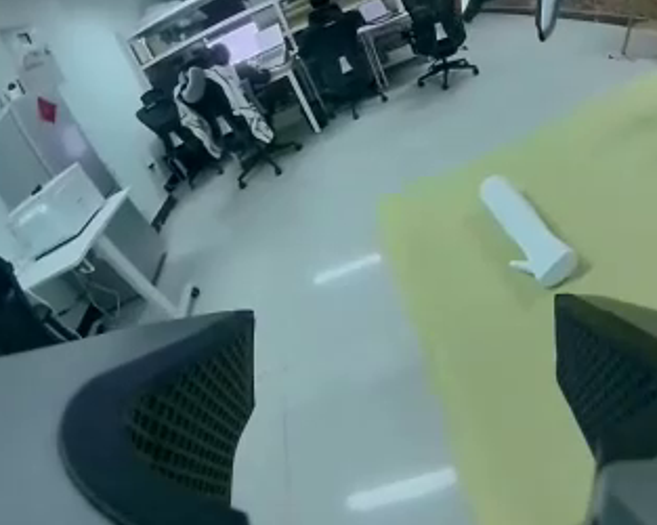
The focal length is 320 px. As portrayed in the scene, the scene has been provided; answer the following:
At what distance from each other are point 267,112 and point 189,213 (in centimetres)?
119.8

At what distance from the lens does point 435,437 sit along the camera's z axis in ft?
3.221

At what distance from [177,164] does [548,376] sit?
409.0 cm

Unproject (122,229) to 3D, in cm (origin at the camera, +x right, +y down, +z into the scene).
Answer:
(-146.7, -14.7, 221.2)

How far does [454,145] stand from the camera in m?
1.878

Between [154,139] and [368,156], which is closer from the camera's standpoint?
[368,156]

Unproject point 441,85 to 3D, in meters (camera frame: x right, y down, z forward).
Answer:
(1.082, -1.714, 2.632)

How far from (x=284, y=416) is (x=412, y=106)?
8.378 feet

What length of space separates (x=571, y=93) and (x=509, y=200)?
7.201ft

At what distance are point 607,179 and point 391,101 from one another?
2873mm

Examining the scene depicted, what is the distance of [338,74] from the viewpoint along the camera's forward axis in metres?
2.652

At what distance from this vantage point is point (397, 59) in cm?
337.8

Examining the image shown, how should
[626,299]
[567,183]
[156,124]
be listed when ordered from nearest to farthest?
[626,299]
[567,183]
[156,124]

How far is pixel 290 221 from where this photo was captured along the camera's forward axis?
2139 mm

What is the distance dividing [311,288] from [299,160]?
4.979ft

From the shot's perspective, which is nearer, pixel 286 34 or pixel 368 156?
pixel 368 156

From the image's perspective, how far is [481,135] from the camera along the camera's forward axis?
181.4 cm

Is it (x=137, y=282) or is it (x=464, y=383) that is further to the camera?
(x=137, y=282)

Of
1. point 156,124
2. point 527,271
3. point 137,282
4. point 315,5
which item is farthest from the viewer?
point 156,124

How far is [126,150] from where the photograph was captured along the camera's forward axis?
2948 mm

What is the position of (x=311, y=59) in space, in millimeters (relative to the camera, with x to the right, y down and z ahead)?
(-250, -1947, 2729)

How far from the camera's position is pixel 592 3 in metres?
2.013

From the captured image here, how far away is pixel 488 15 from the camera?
404.9cm
